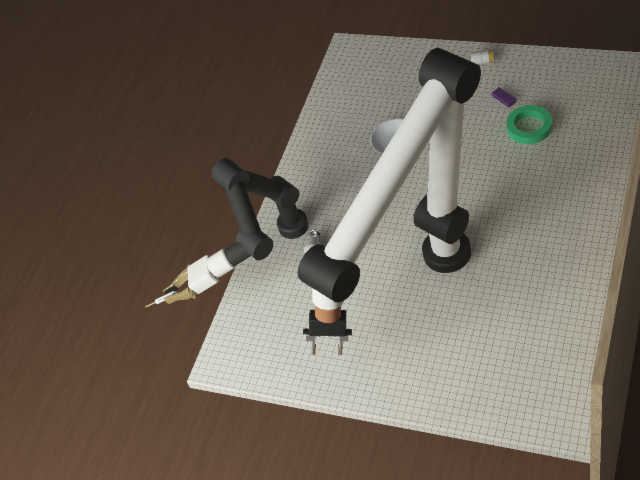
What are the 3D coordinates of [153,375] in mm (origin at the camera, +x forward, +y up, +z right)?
(3334, -426, -524)

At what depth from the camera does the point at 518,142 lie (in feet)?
8.77

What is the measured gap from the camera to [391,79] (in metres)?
2.90

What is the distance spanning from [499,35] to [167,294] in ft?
6.72

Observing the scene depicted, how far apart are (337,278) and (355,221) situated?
122 mm

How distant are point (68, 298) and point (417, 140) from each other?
6.106ft

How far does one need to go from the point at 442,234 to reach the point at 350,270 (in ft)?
1.13

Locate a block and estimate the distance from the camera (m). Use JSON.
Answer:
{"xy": [504, 97], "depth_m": 2.756}

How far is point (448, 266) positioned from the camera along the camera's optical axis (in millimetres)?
2444

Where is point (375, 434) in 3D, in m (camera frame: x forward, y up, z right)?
(3.058, -0.562, 0.160)

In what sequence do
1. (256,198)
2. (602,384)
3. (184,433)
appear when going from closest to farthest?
(602,384), (184,433), (256,198)

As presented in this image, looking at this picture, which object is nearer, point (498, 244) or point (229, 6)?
point (498, 244)

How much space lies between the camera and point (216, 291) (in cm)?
349.0

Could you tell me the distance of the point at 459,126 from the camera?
2.20 metres

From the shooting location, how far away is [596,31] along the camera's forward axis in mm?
3887

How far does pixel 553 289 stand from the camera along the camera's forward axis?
7.828 feet

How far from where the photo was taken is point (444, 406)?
7.412 feet

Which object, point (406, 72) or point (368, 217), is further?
point (406, 72)
